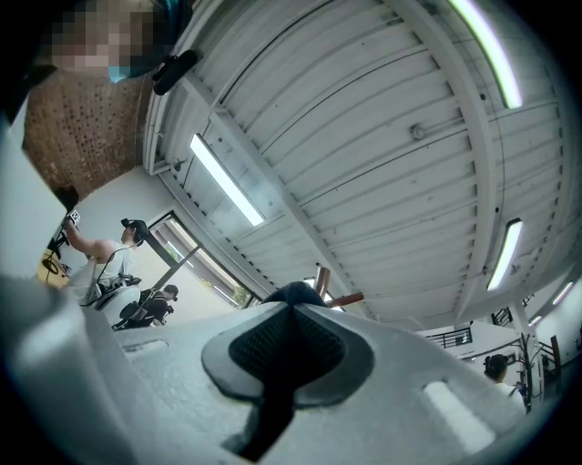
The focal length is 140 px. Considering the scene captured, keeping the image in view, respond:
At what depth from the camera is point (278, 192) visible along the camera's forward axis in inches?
53.32

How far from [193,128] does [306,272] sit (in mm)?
2769

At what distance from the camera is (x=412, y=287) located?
1.597 metres

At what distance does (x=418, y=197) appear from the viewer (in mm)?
977

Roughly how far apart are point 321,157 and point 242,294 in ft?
10.155

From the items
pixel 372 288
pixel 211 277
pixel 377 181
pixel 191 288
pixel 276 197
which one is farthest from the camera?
pixel 211 277

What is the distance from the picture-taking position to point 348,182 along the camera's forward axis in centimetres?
119.5

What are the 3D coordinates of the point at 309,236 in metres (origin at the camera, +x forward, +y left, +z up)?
(1.529, -0.205, -0.041)

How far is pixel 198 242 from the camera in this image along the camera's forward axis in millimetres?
2543

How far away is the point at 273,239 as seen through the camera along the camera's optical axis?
2094mm

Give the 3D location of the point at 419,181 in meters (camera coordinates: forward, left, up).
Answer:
(0.904, -1.135, 0.463)

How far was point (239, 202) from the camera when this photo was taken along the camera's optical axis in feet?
4.471

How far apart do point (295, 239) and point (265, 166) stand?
3.383 ft

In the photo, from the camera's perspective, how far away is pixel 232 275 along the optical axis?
9.469ft

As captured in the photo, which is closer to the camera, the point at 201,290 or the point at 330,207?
the point at 330,207

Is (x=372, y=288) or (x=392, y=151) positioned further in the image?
(x=372, y=288)

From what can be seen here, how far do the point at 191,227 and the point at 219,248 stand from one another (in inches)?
27.05

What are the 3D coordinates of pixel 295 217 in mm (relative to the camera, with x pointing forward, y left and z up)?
(1444, -48, 164)

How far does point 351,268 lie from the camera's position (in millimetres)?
1855

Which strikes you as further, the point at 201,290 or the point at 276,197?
the point at 201,290

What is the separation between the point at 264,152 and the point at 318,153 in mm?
562

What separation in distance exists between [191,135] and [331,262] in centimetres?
258.8

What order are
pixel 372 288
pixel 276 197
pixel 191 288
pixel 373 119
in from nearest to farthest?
pixel 373 119 < pixel 276 197 < pixel 372 288 < pixel 191 288
